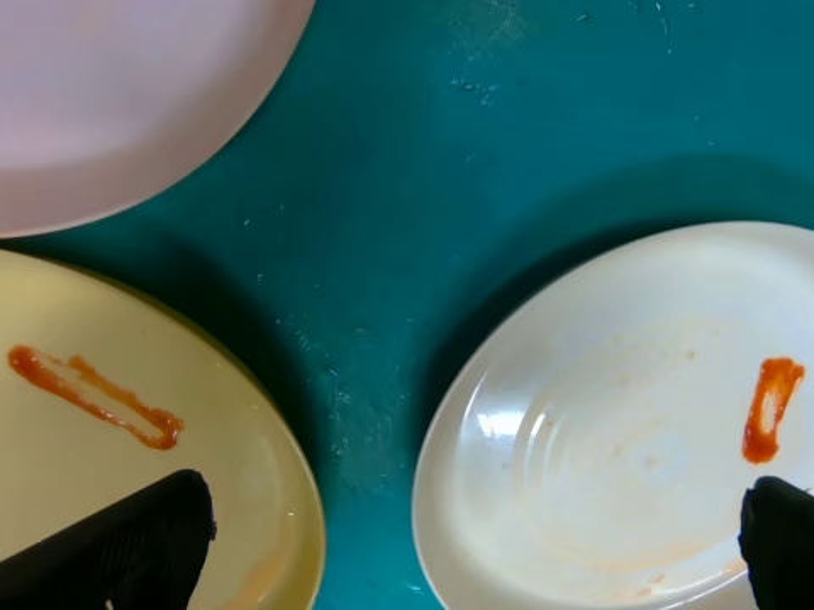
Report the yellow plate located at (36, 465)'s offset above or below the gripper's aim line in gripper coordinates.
down by 48 mm
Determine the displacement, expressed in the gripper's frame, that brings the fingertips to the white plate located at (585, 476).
right by 41 mm, down by 74 mm, forward by 84 mm
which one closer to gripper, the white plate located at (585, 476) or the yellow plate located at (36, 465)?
white plate
